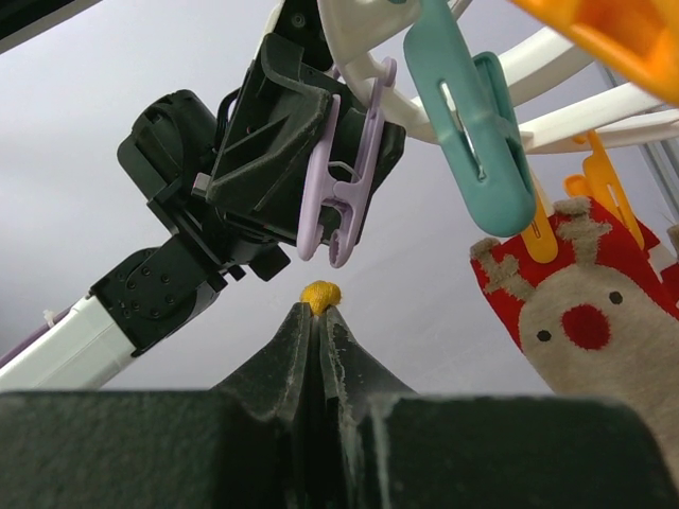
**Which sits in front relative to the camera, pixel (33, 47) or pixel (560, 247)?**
pixel (560, 247)

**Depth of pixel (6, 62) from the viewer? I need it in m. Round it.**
0.64 m

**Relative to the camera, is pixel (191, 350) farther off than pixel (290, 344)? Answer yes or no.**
yes

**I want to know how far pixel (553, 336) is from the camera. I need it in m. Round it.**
0.22 m

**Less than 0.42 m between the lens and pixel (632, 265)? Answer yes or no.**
yes

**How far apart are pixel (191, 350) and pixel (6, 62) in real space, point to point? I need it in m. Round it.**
0.50 m

